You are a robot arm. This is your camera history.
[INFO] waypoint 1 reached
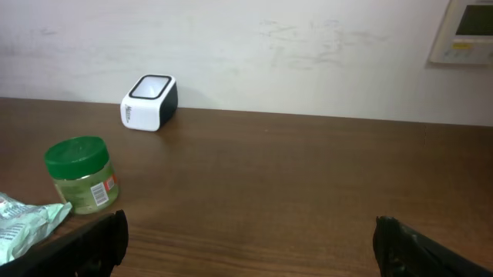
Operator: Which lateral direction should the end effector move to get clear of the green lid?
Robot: Right
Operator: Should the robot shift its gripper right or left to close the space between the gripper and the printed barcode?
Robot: Left
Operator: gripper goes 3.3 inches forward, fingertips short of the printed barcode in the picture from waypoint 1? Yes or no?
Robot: Yes
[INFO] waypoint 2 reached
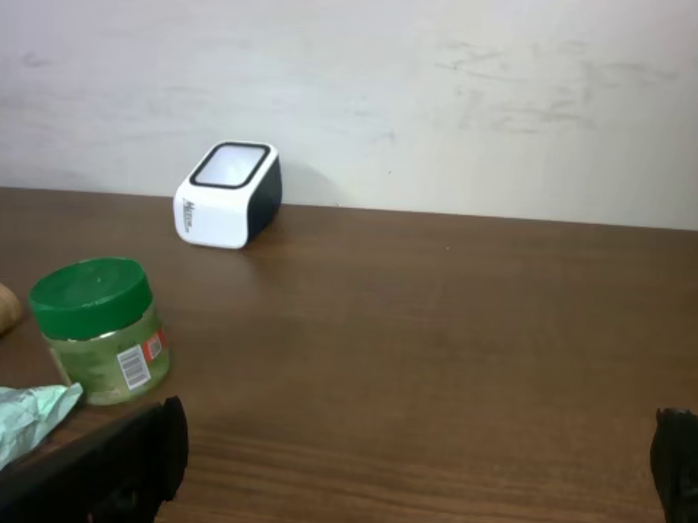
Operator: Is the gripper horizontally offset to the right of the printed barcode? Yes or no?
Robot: Yes
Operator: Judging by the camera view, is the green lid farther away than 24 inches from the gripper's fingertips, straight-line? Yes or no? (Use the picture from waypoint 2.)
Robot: No
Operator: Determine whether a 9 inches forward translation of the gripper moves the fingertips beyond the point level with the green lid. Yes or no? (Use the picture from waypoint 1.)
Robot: Yes
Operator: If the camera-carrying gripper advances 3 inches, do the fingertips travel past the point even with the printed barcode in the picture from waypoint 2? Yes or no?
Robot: No
